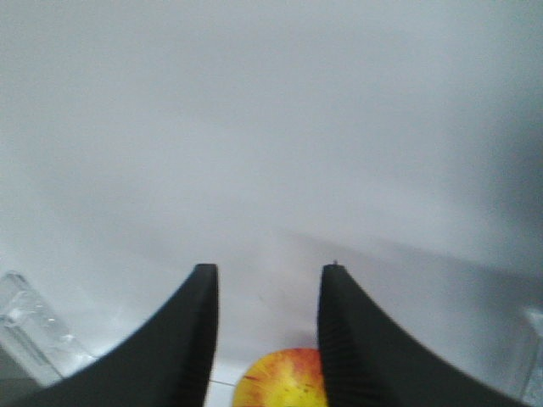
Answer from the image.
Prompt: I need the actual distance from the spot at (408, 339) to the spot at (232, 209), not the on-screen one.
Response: about 129 mm

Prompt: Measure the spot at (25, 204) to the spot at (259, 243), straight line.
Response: about 132 mm

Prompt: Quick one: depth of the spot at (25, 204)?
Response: about 232 mm

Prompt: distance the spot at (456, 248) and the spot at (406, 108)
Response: about 72 mm

